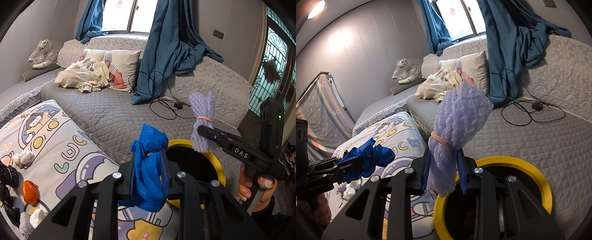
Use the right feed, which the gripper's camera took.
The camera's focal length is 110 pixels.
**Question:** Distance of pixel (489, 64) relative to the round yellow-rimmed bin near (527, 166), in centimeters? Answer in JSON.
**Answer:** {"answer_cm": 76.0}

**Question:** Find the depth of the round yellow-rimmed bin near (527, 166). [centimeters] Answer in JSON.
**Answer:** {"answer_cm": 21.3}

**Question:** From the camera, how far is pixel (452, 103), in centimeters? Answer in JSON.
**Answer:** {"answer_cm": 11.5}

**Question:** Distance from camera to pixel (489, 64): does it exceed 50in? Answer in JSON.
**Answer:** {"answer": false}

